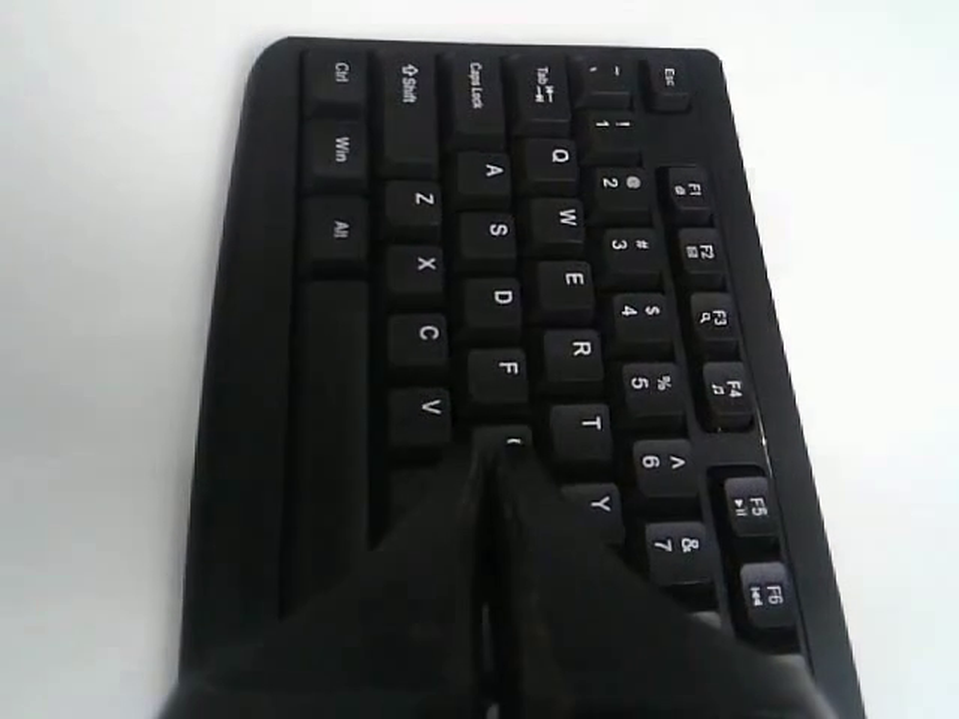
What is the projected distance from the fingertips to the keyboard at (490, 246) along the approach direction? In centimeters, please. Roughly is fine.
I'd say 8cm.
